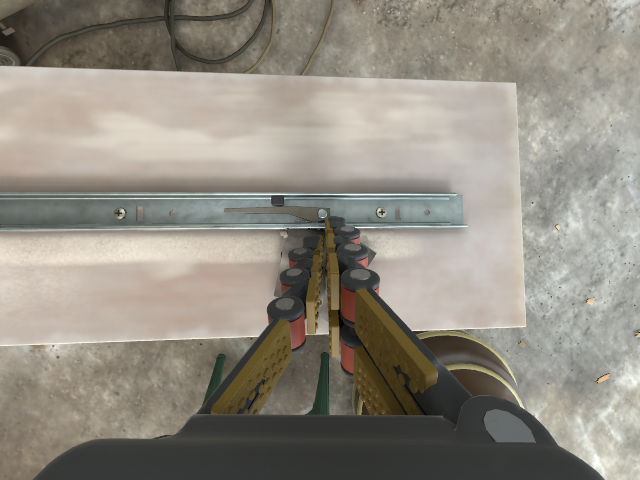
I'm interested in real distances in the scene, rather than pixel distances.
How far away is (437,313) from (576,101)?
1.27 metres

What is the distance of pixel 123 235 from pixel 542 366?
1371mm

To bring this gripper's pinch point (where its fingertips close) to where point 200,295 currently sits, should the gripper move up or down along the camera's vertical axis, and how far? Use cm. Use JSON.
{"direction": "down", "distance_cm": 2.8}

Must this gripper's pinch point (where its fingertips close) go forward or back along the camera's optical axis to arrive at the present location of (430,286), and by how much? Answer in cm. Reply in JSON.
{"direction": "forward", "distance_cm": 3.0}

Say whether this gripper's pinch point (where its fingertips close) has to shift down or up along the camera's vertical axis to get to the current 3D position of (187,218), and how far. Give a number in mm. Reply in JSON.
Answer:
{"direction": "up", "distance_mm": 27}

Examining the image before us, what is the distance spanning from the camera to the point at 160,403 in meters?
0.91

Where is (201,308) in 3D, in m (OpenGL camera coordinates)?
(-0.084, -0.048, -0.186)

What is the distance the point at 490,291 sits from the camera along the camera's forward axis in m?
0.20

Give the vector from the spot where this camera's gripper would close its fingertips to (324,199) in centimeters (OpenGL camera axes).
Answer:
(0.1, 4.1, -2.4)

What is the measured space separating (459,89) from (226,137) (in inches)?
7.19

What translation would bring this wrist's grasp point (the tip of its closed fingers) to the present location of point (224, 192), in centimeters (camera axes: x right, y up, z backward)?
(-6.9, 4.4, -1.5)

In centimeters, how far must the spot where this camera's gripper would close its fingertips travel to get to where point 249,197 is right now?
7.0

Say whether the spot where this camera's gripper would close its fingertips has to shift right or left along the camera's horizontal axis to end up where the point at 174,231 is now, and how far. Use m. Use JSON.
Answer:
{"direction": "left", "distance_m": 0.106}

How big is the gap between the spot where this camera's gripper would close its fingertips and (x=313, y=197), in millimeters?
48

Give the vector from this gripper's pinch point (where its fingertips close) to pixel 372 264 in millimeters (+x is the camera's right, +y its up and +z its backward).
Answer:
(36, -7, -28)

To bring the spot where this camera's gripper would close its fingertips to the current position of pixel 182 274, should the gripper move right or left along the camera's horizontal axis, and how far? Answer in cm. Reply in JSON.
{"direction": "left", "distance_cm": 9.9}

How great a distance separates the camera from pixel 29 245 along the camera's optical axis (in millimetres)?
180

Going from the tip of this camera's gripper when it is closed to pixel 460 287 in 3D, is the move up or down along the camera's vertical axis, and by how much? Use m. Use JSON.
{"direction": "down", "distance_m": 0.025}

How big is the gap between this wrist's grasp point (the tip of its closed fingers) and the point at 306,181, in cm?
6.2

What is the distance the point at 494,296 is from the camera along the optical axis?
20.2cm
